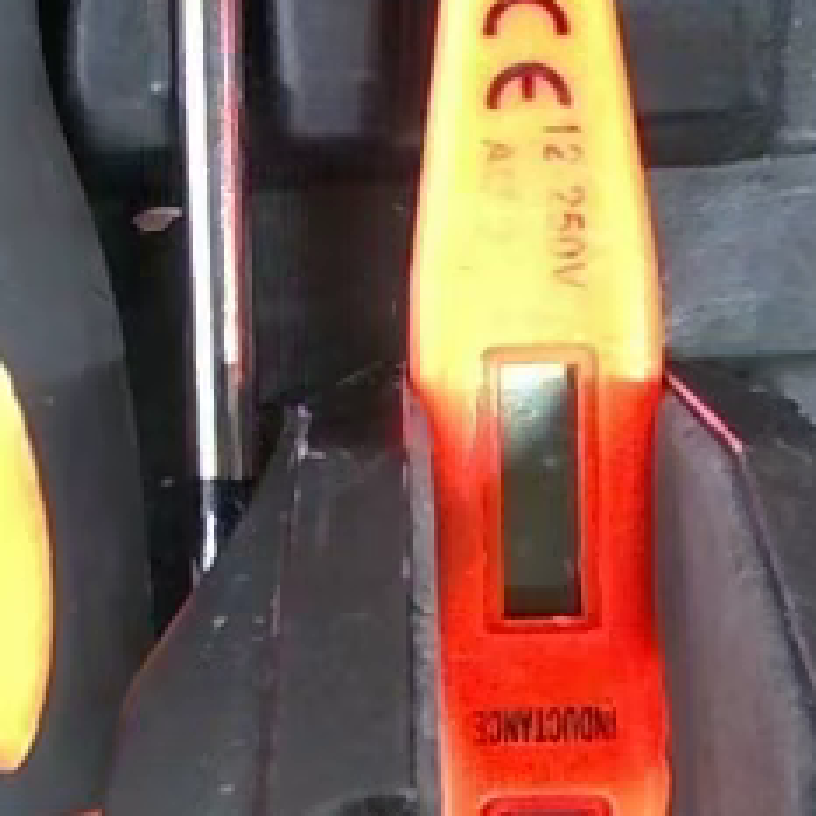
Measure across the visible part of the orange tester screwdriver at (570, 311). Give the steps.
True size ≈ 1.6 cm
Endpoints: (410, 314), (659, 310)
Size in pixels = sqrt((659 - 410)^2 + (314 - 310)^2) = 249 px
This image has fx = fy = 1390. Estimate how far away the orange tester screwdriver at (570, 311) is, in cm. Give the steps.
Depth = focal length * true size / size in pixels = 1390 * 1.6 / 249 = 8.9 cm
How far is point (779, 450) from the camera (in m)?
0.081
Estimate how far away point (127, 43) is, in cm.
10.1
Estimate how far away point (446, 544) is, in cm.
8.9
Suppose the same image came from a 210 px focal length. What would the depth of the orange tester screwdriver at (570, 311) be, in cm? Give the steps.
Depth = focal length * true size / size in pixels = 210 * 1.6 / 249 = 1.3 cm
